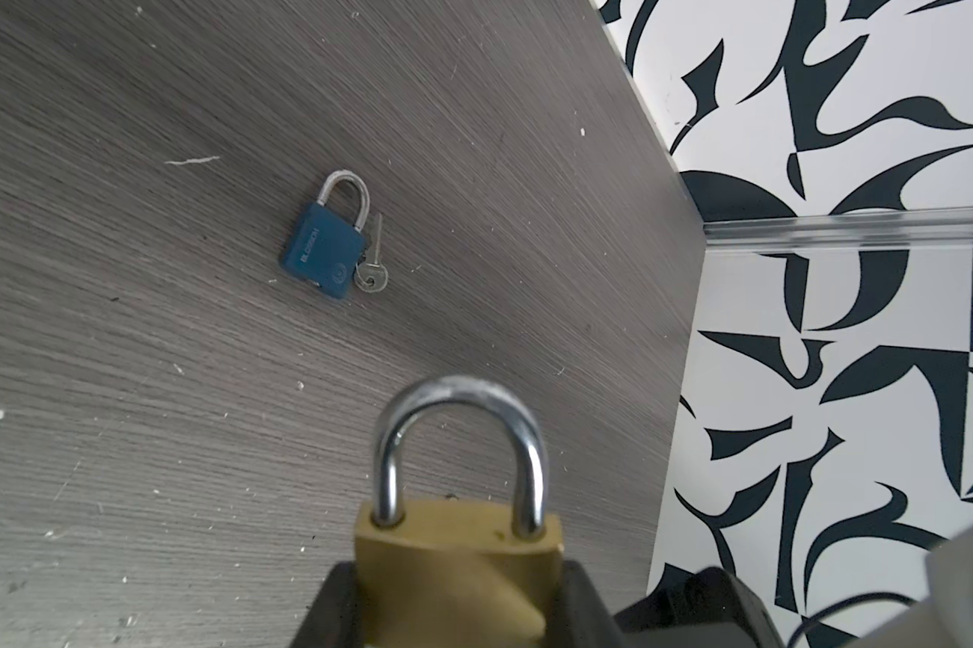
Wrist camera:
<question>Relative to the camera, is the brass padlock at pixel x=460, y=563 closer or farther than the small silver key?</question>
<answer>closer</answer>
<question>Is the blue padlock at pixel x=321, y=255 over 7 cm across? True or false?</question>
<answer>false</answer>
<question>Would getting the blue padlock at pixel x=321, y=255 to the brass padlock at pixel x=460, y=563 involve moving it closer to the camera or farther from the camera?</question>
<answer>closer</answer>
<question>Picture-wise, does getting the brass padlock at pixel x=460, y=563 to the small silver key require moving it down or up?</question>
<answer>up</answer>
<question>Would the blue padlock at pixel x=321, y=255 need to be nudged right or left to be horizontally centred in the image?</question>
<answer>right</answer>
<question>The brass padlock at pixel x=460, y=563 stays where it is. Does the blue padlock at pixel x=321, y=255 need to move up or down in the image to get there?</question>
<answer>down</answer>
